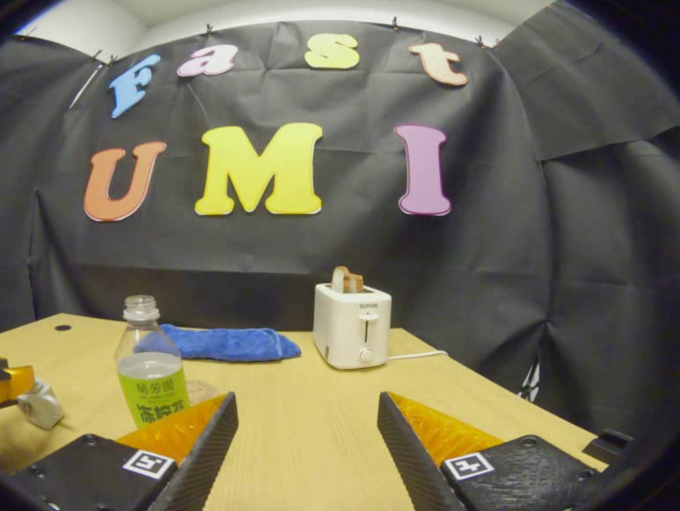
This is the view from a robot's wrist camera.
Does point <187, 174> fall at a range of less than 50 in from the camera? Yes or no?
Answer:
Yes.
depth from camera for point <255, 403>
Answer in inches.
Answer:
It's about 13.6 in away.
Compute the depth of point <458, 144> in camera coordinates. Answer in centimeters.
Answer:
That's 78.1 cm.
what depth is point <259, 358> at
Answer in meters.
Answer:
0.510 m or so.
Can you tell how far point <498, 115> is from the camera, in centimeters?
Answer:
I'd estimate 78.1 cm.
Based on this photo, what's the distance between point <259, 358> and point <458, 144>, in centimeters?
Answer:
Around 87.4 cm.
